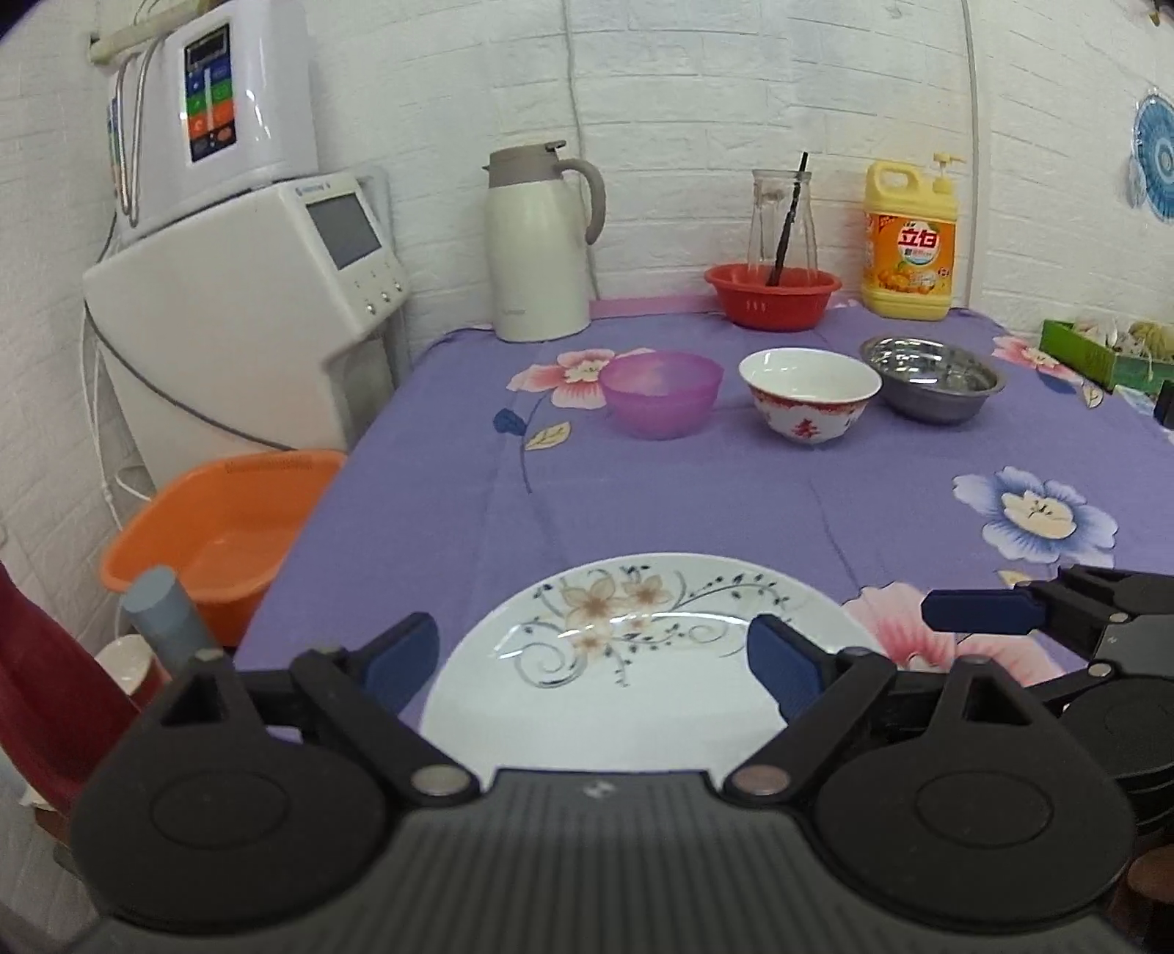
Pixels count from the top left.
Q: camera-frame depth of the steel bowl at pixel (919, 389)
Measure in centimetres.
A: 39.5 centimetres
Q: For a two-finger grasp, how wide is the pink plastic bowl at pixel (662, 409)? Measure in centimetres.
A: 8.7 centimetres
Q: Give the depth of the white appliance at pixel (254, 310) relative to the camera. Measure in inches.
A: 21.1 inches
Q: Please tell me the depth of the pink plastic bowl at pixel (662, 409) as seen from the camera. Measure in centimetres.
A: 40.4 centimetres
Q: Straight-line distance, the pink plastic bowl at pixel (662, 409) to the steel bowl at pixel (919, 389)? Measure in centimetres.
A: 21.8 centimetres
